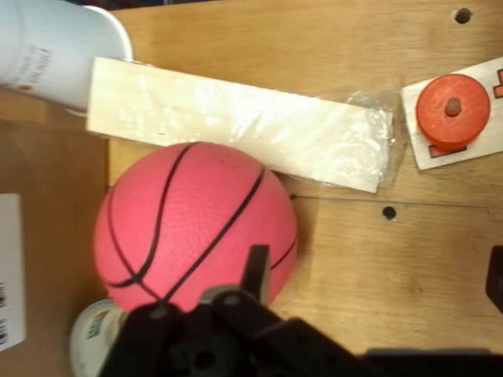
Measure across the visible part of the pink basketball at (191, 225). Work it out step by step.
Physical size ≈ 10.5 cm
Endpoints: (94, 240), (293, 211)
Size in the image = √((293 − 94)² + (240 − 211)²) = 201 px
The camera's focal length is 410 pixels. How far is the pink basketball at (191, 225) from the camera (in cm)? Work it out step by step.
Distance from the camera = focal length × physical size ÷ size in the image = 410 × 10.5 ÷ 201 = 21.4 cm
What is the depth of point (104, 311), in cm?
32.0
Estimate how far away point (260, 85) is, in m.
0.297
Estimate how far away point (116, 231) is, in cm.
20.0
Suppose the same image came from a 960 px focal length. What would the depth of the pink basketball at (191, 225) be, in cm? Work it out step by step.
Distance from the camera = focal length × physical size ÷ size in the image = 960 × 10.5 ÷ 201 = 50.1 cm
